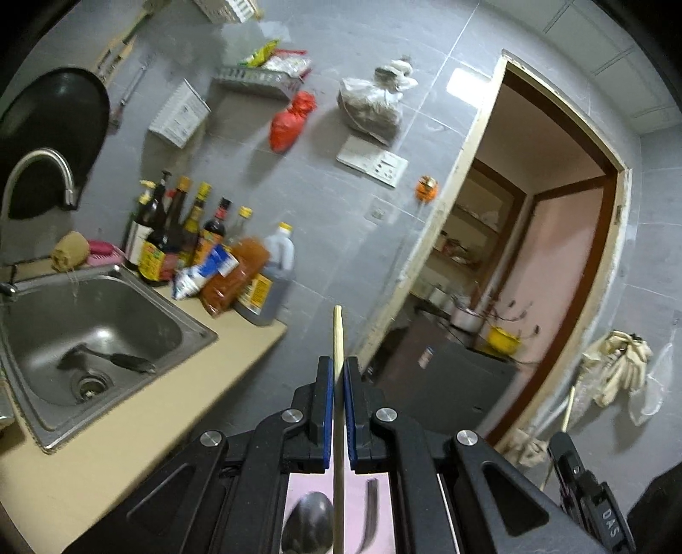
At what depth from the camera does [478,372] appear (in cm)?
107.0

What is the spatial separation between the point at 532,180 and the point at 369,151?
6.164 feet

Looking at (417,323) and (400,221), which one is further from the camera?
(417,323)

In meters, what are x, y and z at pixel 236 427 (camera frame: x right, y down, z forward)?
(-0.357, 0.467, 0.809)

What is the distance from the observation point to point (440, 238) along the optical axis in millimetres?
1871

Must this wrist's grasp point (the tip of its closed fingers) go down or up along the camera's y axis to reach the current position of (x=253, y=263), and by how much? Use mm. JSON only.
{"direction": "up", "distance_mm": 113}

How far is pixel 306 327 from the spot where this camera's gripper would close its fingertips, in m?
0.59

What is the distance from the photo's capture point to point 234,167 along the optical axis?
2.154 feet

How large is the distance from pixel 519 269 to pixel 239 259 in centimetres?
174.4

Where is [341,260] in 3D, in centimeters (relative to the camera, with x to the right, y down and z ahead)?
(1.2, -9.4, 67.6)

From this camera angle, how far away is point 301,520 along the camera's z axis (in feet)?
0.35

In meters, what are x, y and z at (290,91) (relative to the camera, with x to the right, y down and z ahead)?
(-0.128, -0.563, 0.550)

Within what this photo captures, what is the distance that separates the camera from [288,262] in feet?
2.03

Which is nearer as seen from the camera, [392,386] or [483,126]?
[483,126]

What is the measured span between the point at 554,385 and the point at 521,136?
1751 mm

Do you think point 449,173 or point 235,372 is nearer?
point 235,372

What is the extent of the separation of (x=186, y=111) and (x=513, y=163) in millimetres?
2191

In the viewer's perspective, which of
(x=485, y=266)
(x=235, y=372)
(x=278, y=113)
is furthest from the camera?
(x=485, y=266)

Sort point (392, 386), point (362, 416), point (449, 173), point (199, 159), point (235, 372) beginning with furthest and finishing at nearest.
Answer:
point (392, 386), point (199, 159), point (449, 173), point (235, 372), point (362, 416)

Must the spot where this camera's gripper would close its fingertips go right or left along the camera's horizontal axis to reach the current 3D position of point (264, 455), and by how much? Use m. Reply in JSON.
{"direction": "left", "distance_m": 0.019}

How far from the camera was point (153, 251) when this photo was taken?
0.48m

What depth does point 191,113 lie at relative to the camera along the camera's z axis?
478 mm

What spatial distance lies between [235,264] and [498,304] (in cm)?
171.0

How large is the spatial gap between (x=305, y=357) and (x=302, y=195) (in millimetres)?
448

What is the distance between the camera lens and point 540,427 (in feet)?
2.15

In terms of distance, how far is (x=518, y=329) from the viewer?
125.6 centimetres

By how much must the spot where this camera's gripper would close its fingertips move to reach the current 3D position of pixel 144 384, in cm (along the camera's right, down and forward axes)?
(-26.6, 8.6, 14.7)
